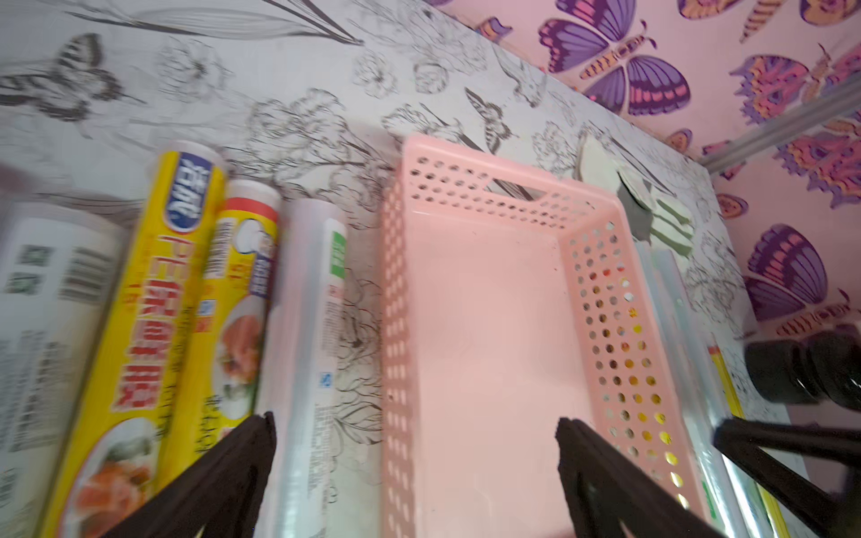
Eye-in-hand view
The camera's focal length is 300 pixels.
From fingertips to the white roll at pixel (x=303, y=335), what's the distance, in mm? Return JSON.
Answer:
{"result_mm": 122}
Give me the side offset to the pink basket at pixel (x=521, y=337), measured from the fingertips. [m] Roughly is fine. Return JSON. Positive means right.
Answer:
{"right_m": 0.11}
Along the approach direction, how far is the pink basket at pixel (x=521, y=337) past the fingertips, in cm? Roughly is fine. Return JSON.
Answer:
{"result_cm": 18}
